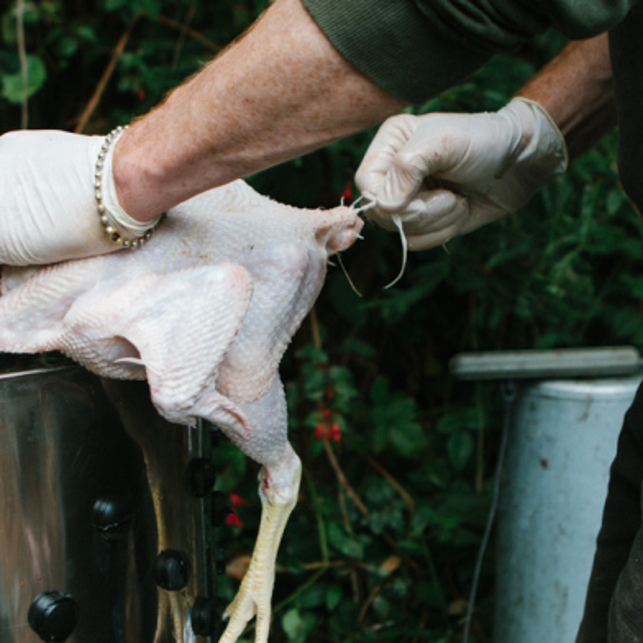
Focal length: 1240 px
**Question:** Let me know the depth of the beaded bracelet at [100, 196]. Use millimetres. Just the number.
**Answer:** 756

**Question:** Report the longest visible dimension of the beaded bracelet at [100, 196]. Use millimetres. Just the number.
**Answer:** 66

**Question:** Using depth, how far is the white latex glove at [31, 209] from the beaded bracelet at [100, 196] in millimetres? Just the number.
**Answer:** 45

